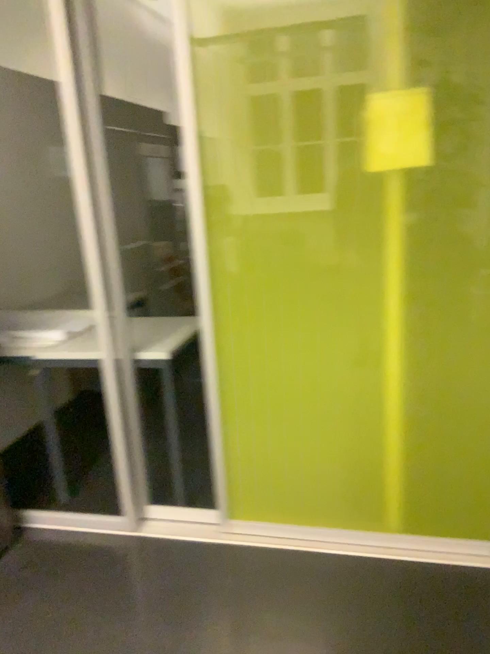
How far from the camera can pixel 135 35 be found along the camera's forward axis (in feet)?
6.01

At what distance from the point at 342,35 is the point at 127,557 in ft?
6.46

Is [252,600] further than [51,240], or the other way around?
[51,240]

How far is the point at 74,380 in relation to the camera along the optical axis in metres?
3.43

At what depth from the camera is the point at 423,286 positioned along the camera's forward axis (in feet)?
5.93

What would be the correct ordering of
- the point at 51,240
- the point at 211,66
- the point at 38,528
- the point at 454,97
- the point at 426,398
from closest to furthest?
the point at 454,97 → the point at 211,66 → the point at 426,398 → the point at 38,528 → the point at 51,240

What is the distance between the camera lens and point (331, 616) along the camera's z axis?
1.74 meters

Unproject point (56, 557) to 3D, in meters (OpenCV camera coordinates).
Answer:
(-0.73, 0.92, 2.12)

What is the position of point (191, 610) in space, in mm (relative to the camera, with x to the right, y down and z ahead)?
(-173, 960, 1808)

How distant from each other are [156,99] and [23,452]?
1.81 meters

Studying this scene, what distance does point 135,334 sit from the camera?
7.21ft

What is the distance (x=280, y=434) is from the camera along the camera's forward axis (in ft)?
6.77

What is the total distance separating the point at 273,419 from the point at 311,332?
0.37 m

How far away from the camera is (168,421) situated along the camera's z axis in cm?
301

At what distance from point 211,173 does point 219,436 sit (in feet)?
3.20

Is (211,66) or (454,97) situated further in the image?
(211,66)

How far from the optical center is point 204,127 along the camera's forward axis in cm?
180

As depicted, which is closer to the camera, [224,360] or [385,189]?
[385,189]

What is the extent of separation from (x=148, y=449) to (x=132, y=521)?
2.19ft

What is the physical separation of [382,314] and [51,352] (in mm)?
1366

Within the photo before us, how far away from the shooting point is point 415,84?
1656 mm

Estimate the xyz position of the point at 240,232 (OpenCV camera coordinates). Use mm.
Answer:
(-14, -304, 1905)

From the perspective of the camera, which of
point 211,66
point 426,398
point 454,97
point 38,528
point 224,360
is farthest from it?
point 38,528
